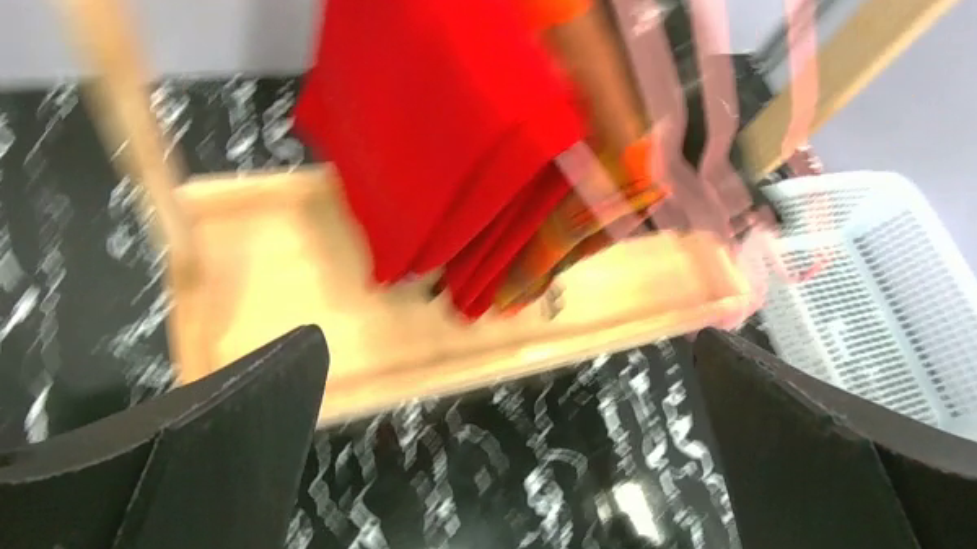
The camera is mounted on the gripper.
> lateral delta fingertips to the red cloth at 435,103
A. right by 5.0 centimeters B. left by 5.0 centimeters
B
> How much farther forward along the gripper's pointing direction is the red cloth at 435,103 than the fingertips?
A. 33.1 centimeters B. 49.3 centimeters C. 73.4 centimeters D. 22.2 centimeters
D
